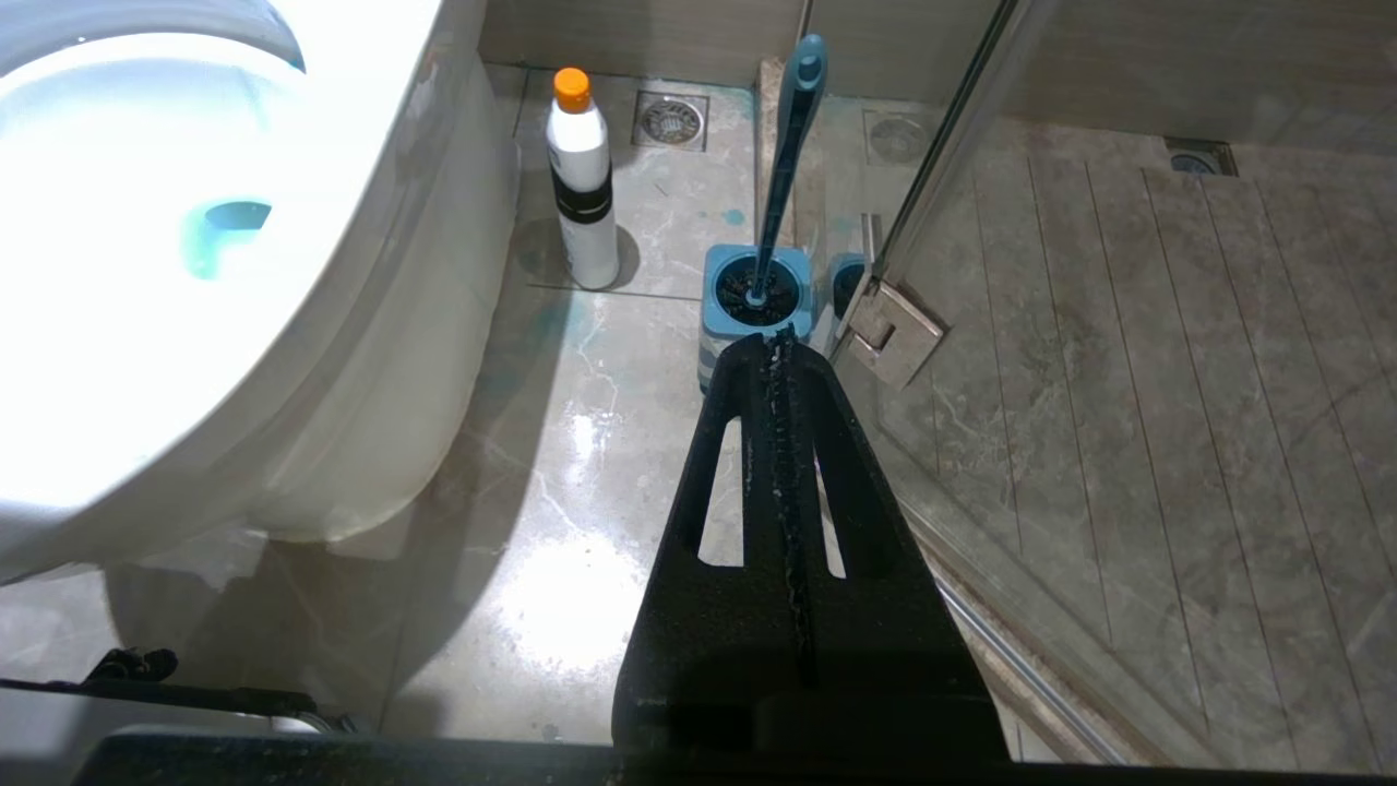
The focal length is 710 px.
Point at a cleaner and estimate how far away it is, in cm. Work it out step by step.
Pixel: (580, 181)
Edge pixels: (552, 183), (611, 174)
Apparent size = √((611 - 552)² + (183 - 174)²) = 60 px
True size ≈ 5.9 cm
Depth = focal length · true size / apparent size = 710 · 5.9 / 60 = 69.8 cm
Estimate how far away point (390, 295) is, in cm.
48.3
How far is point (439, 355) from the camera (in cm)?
71.1
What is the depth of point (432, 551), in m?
0.710
